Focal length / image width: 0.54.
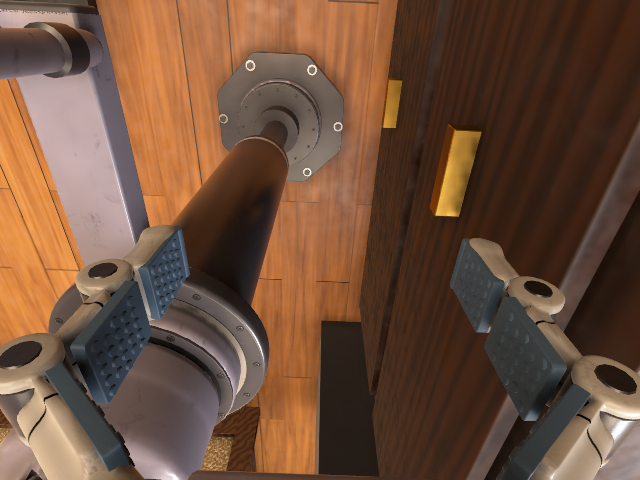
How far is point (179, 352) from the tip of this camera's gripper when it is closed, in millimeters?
152

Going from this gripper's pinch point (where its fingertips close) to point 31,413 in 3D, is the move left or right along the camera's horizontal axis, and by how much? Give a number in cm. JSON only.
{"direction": "left", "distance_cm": 6.1}

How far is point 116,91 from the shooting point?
0.22 metres

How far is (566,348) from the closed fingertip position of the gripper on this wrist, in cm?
8.3

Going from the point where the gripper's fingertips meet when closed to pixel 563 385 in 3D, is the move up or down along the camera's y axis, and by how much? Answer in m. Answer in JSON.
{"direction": "down", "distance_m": 0.030}

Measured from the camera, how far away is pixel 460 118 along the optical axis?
1.380ft

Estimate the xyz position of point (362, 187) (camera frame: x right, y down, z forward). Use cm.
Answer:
(14.0, -17.3, 116.2)

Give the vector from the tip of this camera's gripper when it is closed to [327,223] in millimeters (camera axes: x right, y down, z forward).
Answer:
(26, -64, 1092)

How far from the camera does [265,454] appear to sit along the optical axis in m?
1.99

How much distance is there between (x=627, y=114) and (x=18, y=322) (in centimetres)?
199.7

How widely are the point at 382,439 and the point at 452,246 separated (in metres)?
0.57

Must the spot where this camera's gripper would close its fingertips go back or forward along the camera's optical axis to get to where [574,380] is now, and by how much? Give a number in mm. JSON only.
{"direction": "back", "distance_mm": 58}

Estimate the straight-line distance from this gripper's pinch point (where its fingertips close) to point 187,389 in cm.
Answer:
14.5

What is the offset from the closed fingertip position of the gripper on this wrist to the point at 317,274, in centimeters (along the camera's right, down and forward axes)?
(-1.0, 12.6, 120.4)

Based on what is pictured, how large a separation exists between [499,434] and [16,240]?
5.284 feet

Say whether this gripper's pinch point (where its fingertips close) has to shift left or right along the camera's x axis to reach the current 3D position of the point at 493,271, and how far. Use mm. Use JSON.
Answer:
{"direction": "right", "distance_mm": 56}

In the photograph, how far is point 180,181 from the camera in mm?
1162

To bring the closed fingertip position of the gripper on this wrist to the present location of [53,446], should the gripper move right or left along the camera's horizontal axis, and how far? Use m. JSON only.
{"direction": "left", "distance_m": 0.052}

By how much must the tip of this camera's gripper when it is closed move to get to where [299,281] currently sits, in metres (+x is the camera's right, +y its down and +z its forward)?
(-0.080, 0.155, 1.223)

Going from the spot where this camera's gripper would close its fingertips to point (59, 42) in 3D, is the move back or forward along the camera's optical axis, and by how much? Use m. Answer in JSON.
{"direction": "forward", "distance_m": 0.020}
